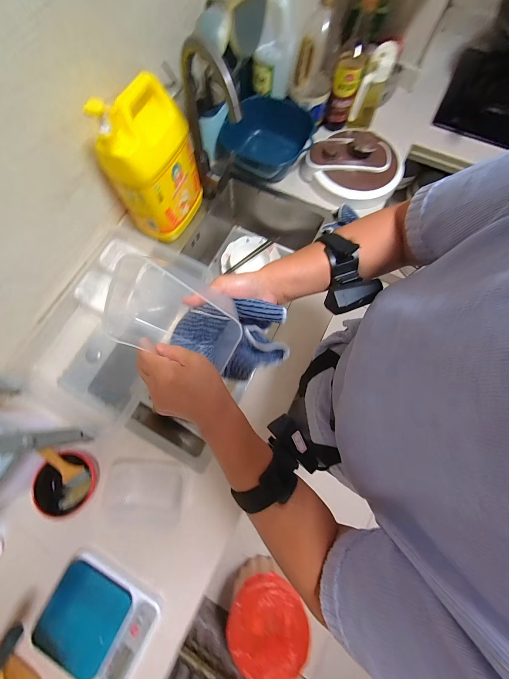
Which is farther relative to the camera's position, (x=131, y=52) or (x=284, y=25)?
(x=284, y=25)

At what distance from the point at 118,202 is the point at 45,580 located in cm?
81.1

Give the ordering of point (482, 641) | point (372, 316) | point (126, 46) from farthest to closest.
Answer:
point (126, 46), point (372, 316), point (482, 641)

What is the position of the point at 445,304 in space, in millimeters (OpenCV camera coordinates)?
(156, -30, 225)

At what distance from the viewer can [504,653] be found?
13.3cm

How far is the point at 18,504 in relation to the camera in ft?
1.646

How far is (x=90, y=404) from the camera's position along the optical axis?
0.573 m

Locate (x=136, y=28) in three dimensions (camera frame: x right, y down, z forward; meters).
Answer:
(-0.233, -0.607, 0.480)

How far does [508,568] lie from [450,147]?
106.7 centimetres

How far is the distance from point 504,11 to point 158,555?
57.93 inches

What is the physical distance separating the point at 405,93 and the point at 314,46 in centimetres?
40.5

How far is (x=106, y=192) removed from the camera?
22.96 inches

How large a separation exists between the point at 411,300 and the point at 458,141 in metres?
0.897

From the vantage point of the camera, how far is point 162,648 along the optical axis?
18.12 inches

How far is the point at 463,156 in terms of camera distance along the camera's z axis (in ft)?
2.661

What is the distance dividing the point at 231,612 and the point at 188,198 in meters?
1.491

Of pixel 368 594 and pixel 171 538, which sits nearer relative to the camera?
pixel 368 594

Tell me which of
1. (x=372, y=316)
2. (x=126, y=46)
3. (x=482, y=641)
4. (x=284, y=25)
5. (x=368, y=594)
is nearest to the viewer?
(x=482, y=641)

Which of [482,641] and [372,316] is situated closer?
[482,641]

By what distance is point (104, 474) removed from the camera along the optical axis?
20.32 inches

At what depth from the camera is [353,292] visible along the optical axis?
1.095 feet

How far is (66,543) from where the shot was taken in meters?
0.488

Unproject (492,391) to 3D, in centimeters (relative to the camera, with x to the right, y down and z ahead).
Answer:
(14.6, 3.1, 17.1)
